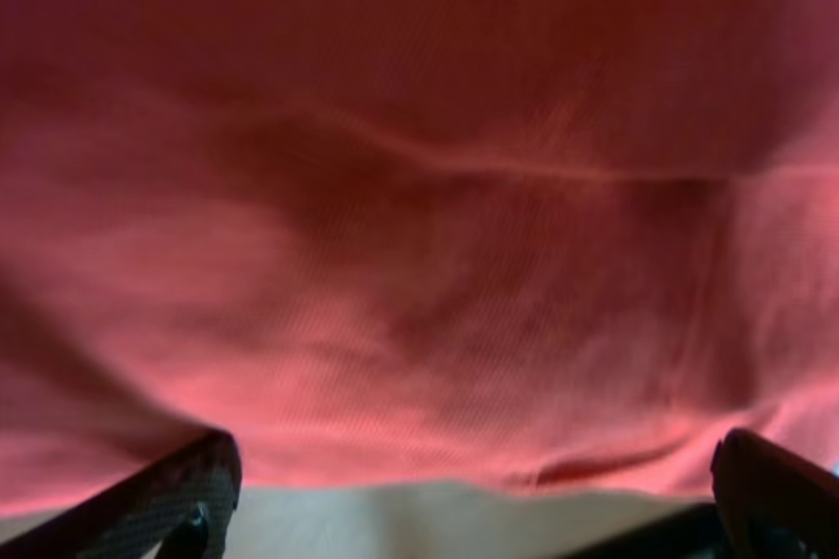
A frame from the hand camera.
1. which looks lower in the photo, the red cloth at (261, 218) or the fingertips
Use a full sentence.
In the photo, the fingertips appear lower than the red cloth at (261, 218).
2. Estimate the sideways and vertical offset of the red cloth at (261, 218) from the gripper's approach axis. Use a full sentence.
Aligning the claw with the red cloth at (261, 218) in gripper coordinates takes 3.3 cm to the left and 4.6 cm up.
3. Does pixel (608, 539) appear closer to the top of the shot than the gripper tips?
No.
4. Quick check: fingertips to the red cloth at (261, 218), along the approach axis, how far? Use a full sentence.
Along the tool axis, the red cloth at (261, 218) sits beyond the tool tip by 0.5 cm.
